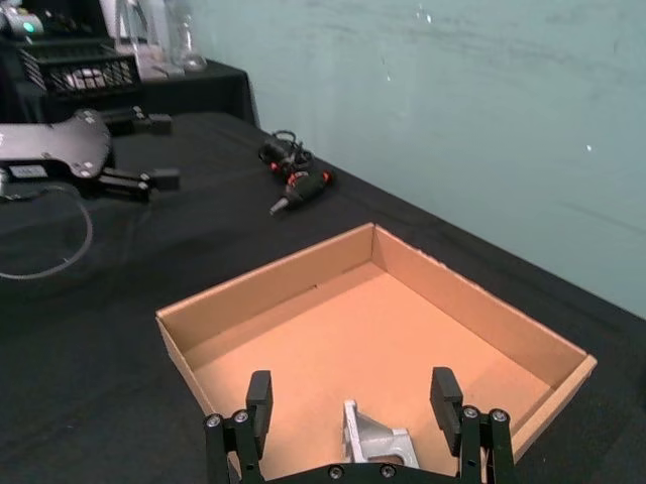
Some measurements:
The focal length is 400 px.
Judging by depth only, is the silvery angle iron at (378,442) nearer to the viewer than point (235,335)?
yes
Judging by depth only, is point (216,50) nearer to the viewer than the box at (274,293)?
no
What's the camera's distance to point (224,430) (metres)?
0.130
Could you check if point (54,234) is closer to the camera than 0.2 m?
no
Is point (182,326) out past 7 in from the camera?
yes
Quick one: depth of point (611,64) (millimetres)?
506
